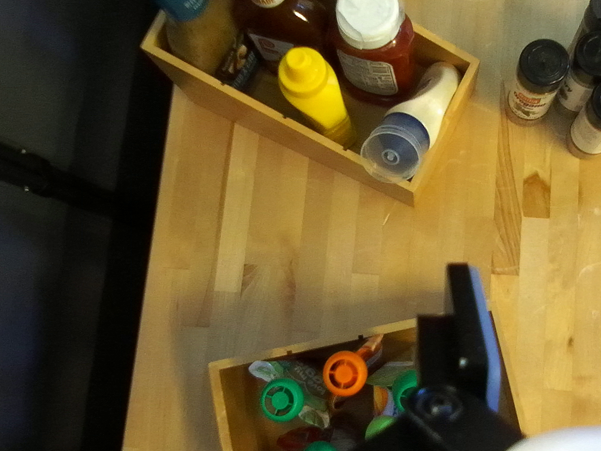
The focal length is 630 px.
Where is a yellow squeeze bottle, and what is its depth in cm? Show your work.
Pixel: (310, 87)
Edge pixels: (303, 112), (338, 82)
Apparent size = √((338 - 303)² + (112 - 82)²) = 46 px
Physical size ≈ 3.9 cm
Depth = focal length · physical size / apparent size = 630 · 3.9 / 46 = 53.4 cm
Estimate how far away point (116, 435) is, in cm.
79.4
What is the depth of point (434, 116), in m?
0.564
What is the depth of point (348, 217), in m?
0.651
